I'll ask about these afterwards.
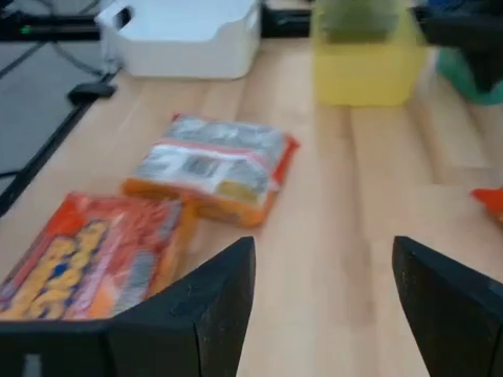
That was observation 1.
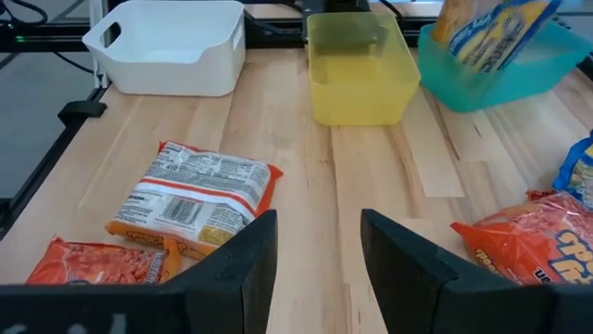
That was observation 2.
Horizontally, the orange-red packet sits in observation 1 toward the left.
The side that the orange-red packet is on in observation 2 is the left.
